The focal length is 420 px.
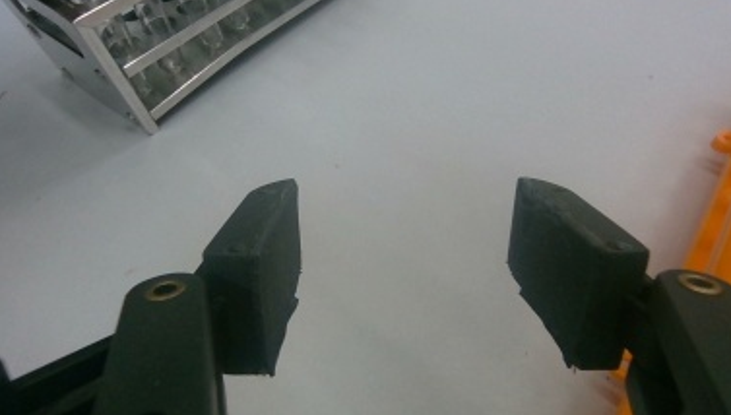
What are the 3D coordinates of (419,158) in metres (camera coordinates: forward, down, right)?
(0.228, -0.027, 0.029)

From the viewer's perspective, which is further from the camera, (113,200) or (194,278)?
(113,200)

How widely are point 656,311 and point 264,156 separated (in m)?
0.20

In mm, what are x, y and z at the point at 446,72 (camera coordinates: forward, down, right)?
(266, -85, 51)

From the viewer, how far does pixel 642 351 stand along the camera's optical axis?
0.07 metres

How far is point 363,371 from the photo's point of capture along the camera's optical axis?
0.549 feet

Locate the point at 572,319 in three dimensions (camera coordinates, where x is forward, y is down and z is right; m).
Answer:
(0.079, 0.021, 0.040)

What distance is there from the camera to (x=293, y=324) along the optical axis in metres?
0.18

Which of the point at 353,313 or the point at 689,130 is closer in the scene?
the point at 353,313

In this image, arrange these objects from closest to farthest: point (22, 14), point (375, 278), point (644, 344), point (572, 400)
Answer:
1. point (644, 344)
2. point (572, 400)
3. point (375, 278)
4. point (22, 14)

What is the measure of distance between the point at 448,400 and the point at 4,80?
34.3 cm

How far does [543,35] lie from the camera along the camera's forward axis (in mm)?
280

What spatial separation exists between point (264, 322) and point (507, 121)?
0.20 m

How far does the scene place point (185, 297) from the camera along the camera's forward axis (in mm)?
69

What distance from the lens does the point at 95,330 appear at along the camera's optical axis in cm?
18.5

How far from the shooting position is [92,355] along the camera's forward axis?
0.07 meters

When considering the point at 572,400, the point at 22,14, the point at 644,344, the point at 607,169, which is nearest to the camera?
the point at 644,344

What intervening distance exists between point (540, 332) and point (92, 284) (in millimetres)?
202

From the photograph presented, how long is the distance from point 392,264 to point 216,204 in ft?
0.32

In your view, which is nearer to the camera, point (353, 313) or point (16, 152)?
point (353, 313)

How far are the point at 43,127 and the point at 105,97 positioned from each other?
0.148 ft

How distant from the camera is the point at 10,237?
0.710ft

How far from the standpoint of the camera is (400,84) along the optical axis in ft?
0.86
